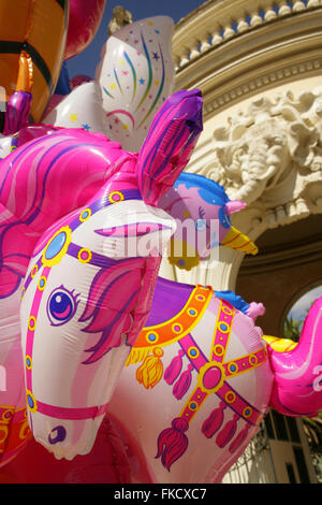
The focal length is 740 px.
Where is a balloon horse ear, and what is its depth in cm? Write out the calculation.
Position in the image: (169, 144)
Opposite edges: (145, 202), (193, 90)
Size in the image = √((193 - 145)² + (202 - 90)²) = 122 px
Actual size ≈ 23.0 cm
Depth = focal length · actual size / size in the image = 740 · 23.0 / 122 = 139.5 cm
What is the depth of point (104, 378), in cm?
140.4
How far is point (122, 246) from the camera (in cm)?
137.8
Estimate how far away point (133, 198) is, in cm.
143.1
